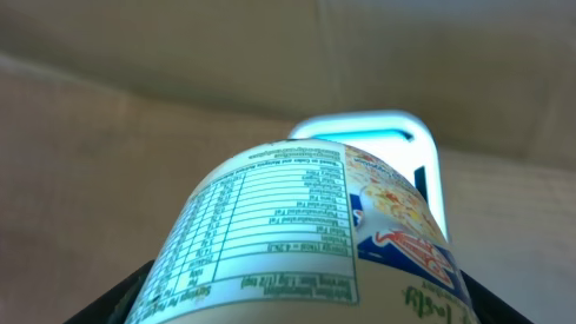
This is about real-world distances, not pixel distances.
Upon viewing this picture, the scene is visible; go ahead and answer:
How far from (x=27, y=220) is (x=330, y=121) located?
12.06 inches

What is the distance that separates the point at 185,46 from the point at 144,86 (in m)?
0.101

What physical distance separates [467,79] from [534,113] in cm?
5.2

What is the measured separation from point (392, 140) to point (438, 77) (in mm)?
78

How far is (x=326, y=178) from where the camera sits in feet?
0.274

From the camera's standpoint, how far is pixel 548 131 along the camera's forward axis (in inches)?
9.98

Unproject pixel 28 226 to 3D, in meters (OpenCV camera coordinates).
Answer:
(-0.233, 0.058, 0.355)

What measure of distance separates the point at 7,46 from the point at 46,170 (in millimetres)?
260

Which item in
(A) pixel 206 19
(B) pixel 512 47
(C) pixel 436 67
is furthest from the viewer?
(A) pixel 206 19

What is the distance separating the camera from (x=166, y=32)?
341 millimetres

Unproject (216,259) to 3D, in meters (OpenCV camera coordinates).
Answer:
(-0.012, 0.017, 0.068)

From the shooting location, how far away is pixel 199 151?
0.353 meters

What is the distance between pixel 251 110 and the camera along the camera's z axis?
36.5cm

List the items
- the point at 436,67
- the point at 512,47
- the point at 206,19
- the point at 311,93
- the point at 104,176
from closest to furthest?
the point at 512,47 < the point at 436,67 < the point at 206,19 < the point at 311,93 < the point at 104,176

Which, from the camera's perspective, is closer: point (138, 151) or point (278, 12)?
point (278, 12)

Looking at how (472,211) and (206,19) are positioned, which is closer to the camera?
(472,211)

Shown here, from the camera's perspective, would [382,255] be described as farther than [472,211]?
No

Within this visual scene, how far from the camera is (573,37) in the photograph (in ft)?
0.634

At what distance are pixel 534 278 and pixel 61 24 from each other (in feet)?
1.593

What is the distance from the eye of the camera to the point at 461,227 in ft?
0.858

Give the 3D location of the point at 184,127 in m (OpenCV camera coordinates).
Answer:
(-0.100, -0.033, 0.373)

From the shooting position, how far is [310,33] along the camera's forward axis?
0.269 m

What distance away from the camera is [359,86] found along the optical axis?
0.963 feet
